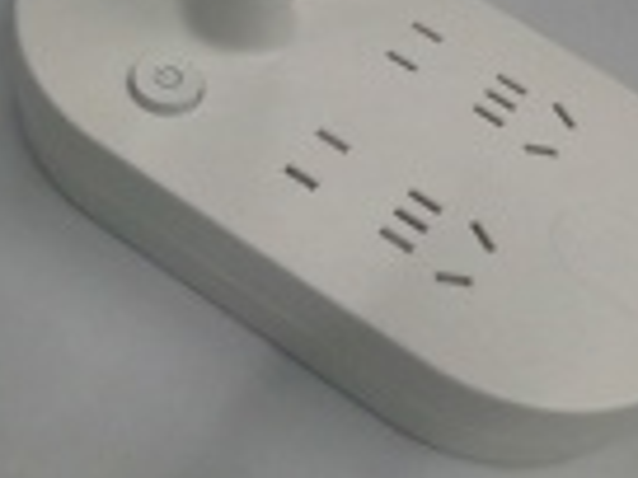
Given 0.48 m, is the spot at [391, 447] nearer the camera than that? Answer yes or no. yes
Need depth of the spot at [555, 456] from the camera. 0.223 m
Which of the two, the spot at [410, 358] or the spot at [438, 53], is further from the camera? the spot at [438, 53]
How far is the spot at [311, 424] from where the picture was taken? 0.221 m
